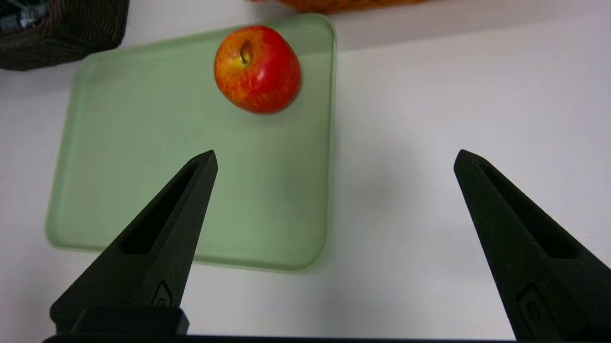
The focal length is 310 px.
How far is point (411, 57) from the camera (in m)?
0.299
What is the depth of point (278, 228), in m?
0.307
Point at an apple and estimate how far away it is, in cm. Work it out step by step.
Position in the image: (258, 70)
Edges: (227, 37), (288, 104)
Size in the image = √((288 − 227)² + (104 − 37)²) = 91 px
Actual size ≈ 8.3 cm
Distance from the camera = focal length × actual size / size in the image = 310 × 8.3 / 91 = 28.3 cm
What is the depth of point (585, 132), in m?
0.242
